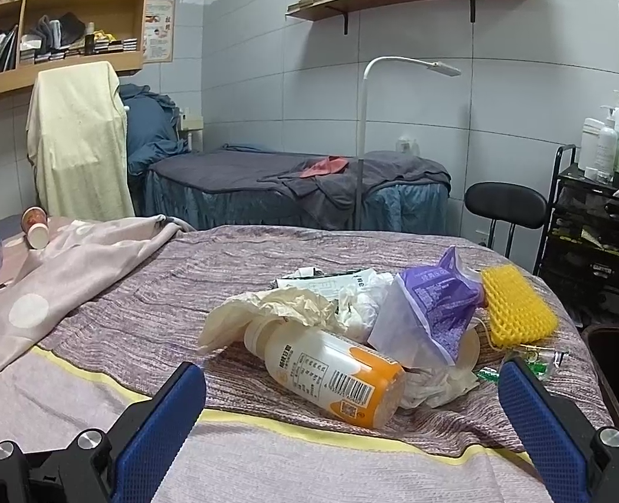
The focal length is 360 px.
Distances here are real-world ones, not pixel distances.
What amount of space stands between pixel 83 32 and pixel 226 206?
1329 millimetres

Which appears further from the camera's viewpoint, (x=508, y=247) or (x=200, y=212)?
(x=200, y=212)

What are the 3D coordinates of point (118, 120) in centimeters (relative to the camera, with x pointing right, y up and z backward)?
(-87.0, 57.9, -138.8)

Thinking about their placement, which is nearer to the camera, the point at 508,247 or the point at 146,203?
the point at 508,247

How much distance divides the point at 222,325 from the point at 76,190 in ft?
4.584

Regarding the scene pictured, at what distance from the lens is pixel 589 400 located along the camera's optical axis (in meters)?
0.223

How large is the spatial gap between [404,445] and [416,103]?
1482 millimetres

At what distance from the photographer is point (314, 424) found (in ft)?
0.798

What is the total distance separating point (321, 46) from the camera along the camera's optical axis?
1.731 meters

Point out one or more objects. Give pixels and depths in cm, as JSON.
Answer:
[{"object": "bed", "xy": [294, 502], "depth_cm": 18.3}]

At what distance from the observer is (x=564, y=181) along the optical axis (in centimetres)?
67.2

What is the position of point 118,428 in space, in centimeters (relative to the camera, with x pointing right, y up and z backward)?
(-4.9, -4.3, -7.4)

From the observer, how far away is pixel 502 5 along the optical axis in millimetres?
995

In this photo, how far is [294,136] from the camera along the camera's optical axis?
2.058 metres

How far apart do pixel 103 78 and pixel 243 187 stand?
3.087 feet

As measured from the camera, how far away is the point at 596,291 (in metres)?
0.672

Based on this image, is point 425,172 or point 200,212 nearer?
point 425,172

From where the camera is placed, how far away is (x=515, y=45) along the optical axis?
1020 millimetres
